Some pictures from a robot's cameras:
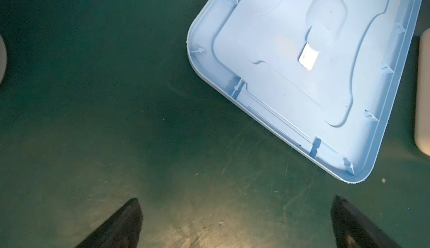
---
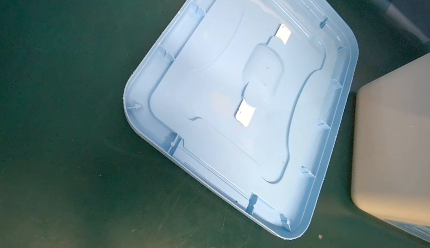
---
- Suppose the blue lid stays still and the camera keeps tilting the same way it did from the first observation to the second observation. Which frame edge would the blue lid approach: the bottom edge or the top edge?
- The bottom edge.
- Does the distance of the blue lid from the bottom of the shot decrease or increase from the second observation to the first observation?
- Increase.
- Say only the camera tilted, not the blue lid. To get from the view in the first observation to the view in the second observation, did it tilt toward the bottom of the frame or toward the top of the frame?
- Toward the top of the frame.
